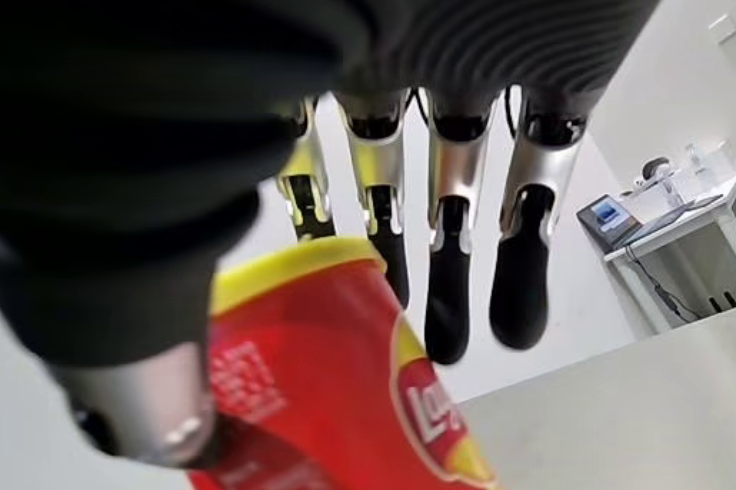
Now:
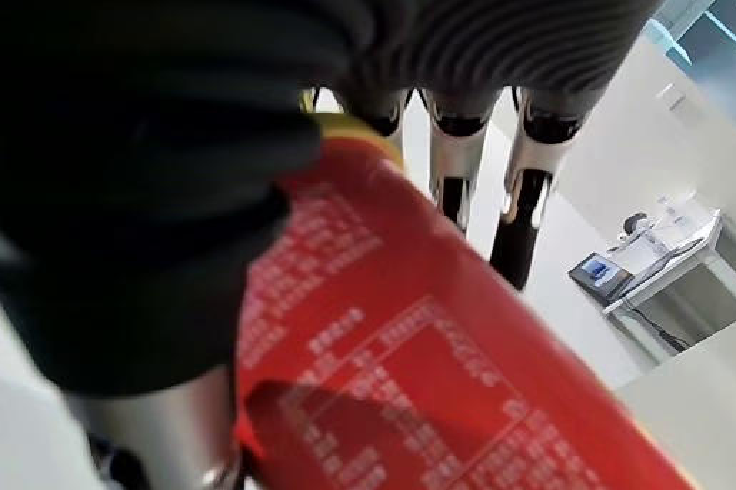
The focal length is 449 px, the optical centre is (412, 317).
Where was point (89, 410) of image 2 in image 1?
on the gripper
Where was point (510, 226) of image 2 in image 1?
moved
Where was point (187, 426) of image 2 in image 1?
on the gripper
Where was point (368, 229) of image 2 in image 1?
moved
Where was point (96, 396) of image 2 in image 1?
on the gripper
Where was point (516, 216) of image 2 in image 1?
moved
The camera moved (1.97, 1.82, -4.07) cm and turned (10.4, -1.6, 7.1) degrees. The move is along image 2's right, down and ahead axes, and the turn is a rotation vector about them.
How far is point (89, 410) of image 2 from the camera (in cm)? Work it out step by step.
Same point in image 1: it moves with the camera, so can't triangulate
Depth ≈ 6.2 cm
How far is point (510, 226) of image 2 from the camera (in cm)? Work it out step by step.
Same point in image 1: it moved, so can't triangulate
Depth ≈ 15.4 cm
